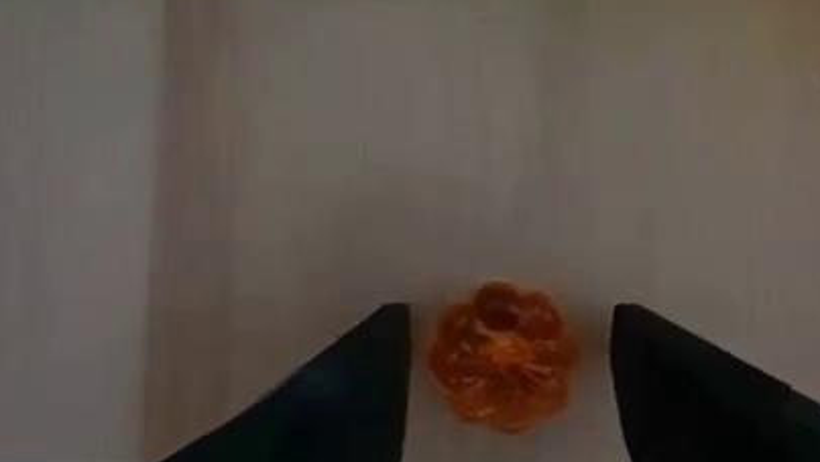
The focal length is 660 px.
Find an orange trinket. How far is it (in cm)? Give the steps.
Location: (503, 355)
Opposite edges: (472, 294), (536, 422)
Size in the image = sqrt((536 - 472)^2 + (422 - 294)^2) = 143 px
Actual size: about 2.1 cm
Distance from the camera = focal length * actual size / size in the image = 660 * 2.1 / 143 = 9.7 cm
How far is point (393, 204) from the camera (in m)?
0.106
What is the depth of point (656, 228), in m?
0.109
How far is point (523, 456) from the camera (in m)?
0.106
